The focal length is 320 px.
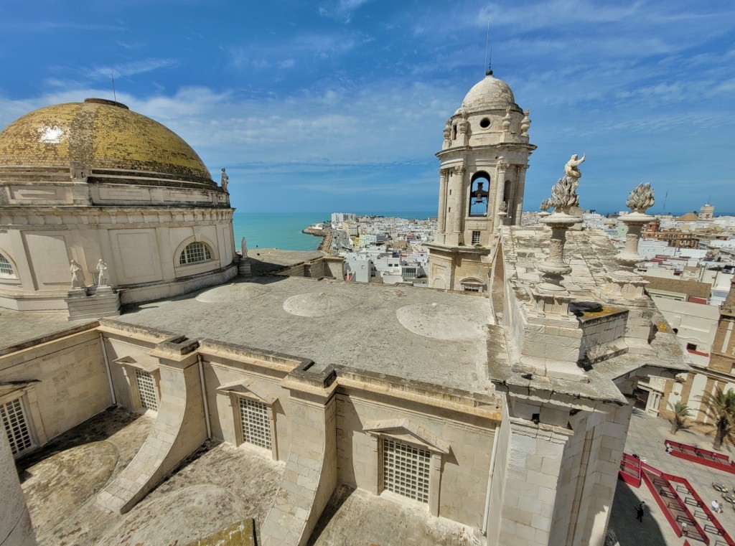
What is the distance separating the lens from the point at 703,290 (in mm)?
33844

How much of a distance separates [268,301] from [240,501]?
9.31 m

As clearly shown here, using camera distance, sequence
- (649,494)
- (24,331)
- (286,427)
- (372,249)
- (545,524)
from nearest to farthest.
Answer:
(545,524), (286,427), (24,331), (649,494), (372,249)

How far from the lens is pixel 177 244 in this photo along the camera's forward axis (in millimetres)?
19312

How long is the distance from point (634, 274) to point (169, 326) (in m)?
17.3

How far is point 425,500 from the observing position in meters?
10.4

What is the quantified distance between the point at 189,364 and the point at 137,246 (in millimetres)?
9619

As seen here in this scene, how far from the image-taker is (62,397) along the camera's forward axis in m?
13.9

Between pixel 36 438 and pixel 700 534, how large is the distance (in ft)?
101

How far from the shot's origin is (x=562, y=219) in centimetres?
640

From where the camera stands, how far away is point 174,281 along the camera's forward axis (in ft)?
62.9

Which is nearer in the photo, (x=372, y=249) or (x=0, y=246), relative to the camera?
(x=0, y=246)

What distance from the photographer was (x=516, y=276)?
9.38 meters

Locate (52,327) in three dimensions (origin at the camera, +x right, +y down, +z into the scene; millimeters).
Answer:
(-14295, 2472, 14609)

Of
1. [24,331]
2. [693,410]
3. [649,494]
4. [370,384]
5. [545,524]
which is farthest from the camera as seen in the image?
[693,410]

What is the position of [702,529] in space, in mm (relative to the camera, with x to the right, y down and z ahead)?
(17088, 13077, 16453)

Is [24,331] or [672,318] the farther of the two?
[672,318]

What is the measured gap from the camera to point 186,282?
779 inches

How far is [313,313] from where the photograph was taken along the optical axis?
50.1ft

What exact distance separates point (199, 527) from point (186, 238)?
1529 cm

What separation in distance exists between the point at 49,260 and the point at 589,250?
23661mm

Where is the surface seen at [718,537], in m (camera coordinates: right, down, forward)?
(17.79, 13.41, 16.33)

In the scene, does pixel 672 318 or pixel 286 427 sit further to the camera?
pixel 672 318
